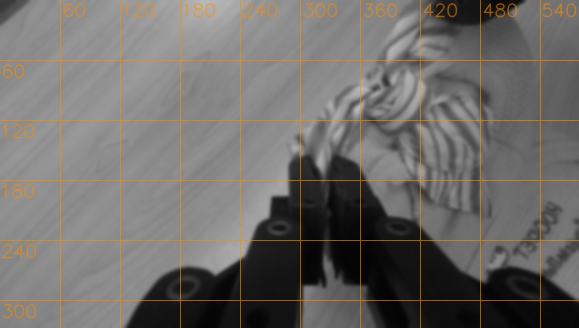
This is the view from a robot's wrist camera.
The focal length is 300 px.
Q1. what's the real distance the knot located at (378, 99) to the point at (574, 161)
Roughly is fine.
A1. about 178 millimeters

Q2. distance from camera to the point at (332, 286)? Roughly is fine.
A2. about 189 millimeters

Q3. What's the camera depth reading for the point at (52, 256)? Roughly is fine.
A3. about 206 millimeters

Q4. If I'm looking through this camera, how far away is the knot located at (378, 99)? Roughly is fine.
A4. about 101 millimeters

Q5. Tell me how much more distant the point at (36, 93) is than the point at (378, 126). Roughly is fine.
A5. about 134 millimeters

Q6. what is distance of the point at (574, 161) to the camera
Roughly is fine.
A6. about 190 millimeters

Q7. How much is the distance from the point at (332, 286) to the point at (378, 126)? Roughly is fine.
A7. about 119 millimeters

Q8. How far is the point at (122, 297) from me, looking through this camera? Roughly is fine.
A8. about 195 millimeters

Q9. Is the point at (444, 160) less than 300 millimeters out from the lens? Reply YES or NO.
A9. YES

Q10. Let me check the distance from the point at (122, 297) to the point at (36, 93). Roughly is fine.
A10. about 187 millimeters

